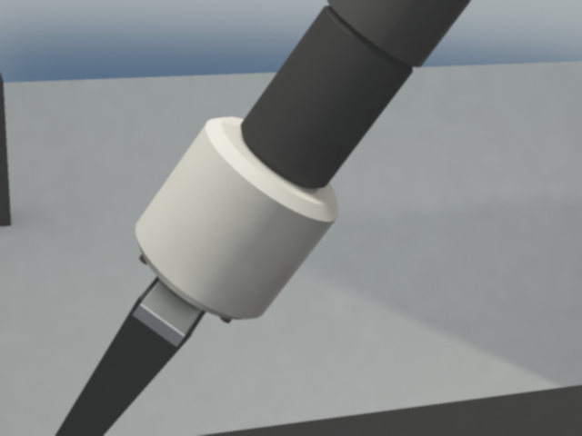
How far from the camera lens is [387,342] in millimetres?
2641

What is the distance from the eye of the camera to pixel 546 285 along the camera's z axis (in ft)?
9.783

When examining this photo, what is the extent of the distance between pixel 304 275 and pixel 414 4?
259.9 centimetres

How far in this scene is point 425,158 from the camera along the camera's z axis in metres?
3.957

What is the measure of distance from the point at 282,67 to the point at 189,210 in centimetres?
6.3

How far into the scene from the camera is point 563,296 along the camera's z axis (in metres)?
2.922

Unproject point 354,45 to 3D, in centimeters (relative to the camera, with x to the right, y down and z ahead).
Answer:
(2.2, -6.1, 39.9)

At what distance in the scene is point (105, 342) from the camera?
8.486 ft

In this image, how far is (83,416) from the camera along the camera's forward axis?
1.510 feet

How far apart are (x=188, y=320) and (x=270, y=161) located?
66mm

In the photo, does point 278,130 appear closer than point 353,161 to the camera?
Yes

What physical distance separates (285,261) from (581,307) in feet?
8.388

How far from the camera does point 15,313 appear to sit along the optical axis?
8.879 feet

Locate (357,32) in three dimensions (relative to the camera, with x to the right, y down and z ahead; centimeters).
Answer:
(2.4, -6.6, 40.0)

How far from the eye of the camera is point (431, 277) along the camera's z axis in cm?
300.2

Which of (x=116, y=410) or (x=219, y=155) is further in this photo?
(x=116, y=410)

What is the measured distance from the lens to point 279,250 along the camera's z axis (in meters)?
0.420

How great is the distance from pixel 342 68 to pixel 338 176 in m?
3.341

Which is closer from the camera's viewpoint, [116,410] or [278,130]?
[278,130]

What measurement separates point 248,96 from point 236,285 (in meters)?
4.244

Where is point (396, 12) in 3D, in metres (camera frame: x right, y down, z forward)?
(0.037, -0.072, 0.393)

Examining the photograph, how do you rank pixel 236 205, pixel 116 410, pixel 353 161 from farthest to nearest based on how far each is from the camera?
pixel 353 161 → pixel 116 410 → pixel 236 205

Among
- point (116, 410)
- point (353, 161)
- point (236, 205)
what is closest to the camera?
point (236, 205)
